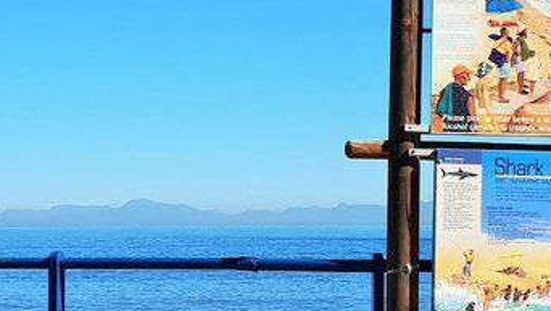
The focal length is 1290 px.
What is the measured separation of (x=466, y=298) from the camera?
5.46m

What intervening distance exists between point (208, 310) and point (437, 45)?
35.2m

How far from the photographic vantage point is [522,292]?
548 centimetres

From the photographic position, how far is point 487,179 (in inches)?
214

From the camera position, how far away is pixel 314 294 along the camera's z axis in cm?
4543

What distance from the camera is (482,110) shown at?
18.0ft

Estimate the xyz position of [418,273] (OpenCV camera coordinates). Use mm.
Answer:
(599, 496, 5471)

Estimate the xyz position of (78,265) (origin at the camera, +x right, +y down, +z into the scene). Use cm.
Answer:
(-86, 48, 559)

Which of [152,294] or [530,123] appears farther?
[152,294]

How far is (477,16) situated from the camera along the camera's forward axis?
551cm

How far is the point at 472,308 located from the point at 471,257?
0.22m

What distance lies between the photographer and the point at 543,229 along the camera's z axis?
17.9 ft

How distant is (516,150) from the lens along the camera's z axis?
543cm

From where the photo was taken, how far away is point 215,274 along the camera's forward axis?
181 feet

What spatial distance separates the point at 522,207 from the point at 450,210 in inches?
11.9

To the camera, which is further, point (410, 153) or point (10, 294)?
point (10, 294)

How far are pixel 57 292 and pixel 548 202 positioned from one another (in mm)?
2112

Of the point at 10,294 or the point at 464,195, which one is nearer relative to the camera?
the point at 464,195

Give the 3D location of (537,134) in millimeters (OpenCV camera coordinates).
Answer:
(1098, -87, 5500)

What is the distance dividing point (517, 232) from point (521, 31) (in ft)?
2.79

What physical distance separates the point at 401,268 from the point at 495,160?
23.4 inches
